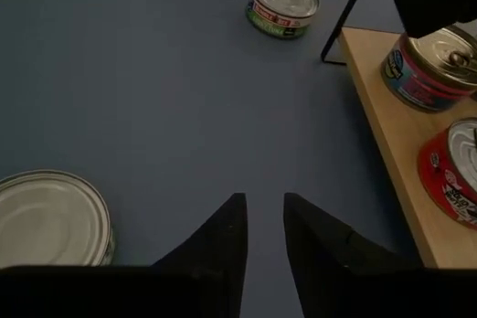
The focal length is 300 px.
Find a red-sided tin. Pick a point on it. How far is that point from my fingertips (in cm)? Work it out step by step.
Where the fingertips would meet: pixel (264, 206), depth ≈ 10.9 cm
Red-sided tin: pixel (472, 158), depth ≈ 21.7 cm
Forward = object depth − fingertip depth = 21.7 − 10.9 = 10.8 cm
Right of the fingertips ≈ 16.3 cm
Down from the fingertips ≈ -1.6 cm
Total distance = √(forward² + right² + down²) = √(10.8² + 16.3² + (-1.6)²) = 19.6 cm
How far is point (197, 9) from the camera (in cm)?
35.8
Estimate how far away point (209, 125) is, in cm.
27.6
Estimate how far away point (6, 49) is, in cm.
27.5
